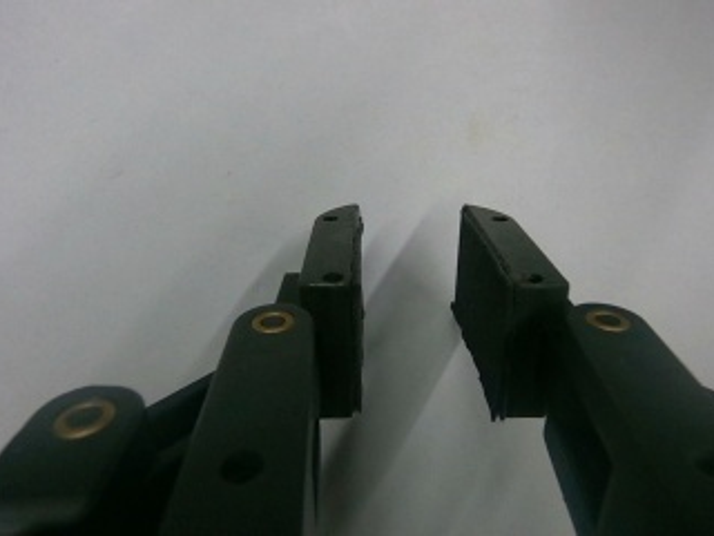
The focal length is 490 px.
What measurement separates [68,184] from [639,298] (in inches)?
5.51

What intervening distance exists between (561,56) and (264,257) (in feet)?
0.344

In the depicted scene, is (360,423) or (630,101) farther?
(630,101)

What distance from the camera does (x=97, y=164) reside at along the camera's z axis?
0.116m

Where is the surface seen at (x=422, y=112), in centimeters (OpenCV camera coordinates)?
(1.8, -4.2, 12.9)

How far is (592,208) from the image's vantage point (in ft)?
0.410

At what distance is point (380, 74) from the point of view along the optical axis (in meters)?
0.132

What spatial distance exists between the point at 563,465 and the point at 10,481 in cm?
6.9

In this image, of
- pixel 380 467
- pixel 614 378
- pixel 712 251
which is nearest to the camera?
pixel 614 378

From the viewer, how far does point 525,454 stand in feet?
0.340

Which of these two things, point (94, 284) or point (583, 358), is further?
point (94, 284)

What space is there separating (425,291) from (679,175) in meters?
0.083

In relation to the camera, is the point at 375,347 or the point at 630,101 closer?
the point at 375,347

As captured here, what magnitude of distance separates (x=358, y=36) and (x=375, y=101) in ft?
0.071

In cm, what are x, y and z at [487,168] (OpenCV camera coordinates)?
(3.4, -2.6, 12.6)

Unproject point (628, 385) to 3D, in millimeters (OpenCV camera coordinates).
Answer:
(33, 14, 58)

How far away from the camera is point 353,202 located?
4.69 inches

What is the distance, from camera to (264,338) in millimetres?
70

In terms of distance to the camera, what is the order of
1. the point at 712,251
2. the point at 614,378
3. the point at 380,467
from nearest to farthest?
1. the point at 614,378
2. the point at 380,467
3. the point at 712,251

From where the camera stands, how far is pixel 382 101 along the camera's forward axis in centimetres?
12.9

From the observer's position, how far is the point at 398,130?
0.127 meters

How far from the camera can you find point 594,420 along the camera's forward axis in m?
0.060

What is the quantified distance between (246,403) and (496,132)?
10.2 centimetres
